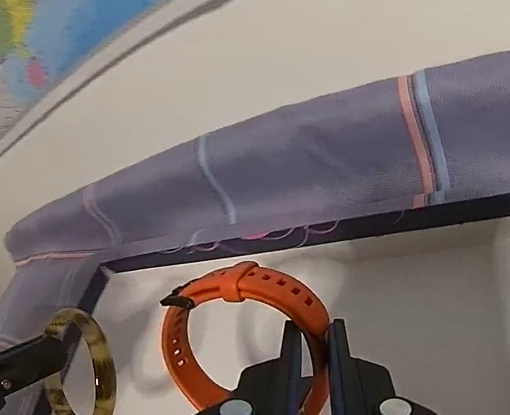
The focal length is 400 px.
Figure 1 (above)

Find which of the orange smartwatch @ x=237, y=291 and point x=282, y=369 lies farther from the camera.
The orange smartwatch @ x=237, y=291
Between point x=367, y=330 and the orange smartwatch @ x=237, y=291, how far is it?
7.9 cm
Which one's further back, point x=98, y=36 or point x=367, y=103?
Point x=98, y=36
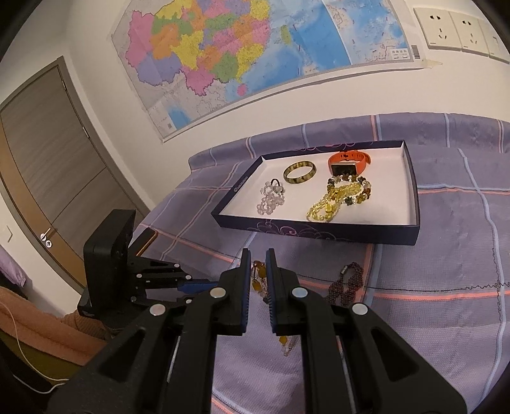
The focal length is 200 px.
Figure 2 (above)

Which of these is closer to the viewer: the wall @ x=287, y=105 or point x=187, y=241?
Point x=187, y=241
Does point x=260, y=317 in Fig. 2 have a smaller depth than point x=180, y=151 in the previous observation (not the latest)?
Yep
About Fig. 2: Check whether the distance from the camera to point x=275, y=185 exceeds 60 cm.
Nope
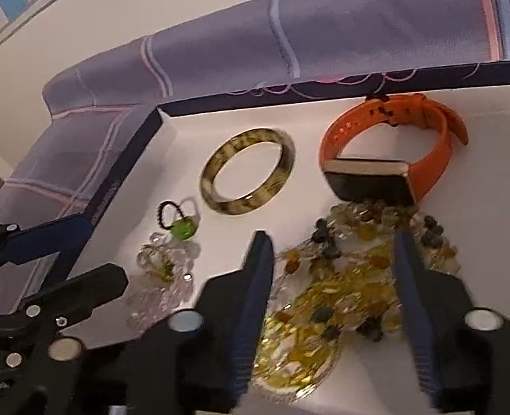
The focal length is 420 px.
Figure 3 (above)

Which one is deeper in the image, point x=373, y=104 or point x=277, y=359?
Point x=373, y=104
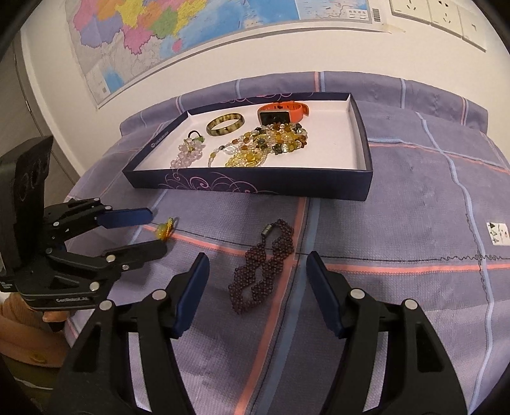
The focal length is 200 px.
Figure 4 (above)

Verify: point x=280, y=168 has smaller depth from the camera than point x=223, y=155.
Yep
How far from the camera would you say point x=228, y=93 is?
37.3 cm
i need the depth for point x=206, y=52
32.5 cm
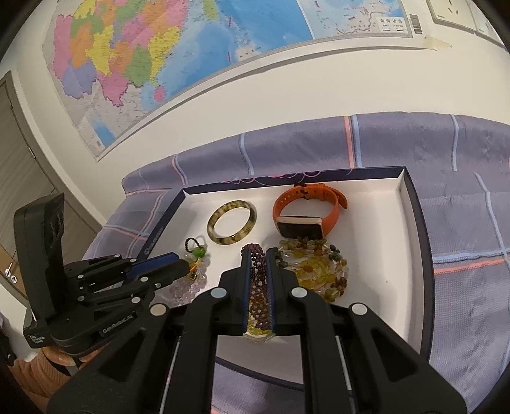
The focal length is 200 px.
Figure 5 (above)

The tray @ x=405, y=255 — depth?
12.5 cm
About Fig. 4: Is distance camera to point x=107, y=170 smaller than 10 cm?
Nope
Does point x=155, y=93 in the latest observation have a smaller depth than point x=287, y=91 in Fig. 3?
Nope
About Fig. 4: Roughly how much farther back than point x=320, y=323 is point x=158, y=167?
17.1 cm
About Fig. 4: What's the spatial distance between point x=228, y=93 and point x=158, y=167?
23.2 cm
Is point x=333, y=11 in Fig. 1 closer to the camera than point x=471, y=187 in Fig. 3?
Nope
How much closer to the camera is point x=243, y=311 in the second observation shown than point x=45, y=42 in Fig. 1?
22.1 cm
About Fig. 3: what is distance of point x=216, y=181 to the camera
26.6 cm
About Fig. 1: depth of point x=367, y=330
17.3 cm
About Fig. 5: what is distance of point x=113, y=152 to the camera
48.3 cm
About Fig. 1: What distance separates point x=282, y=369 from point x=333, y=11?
20.9 cm
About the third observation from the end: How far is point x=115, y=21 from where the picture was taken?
42.9 cm
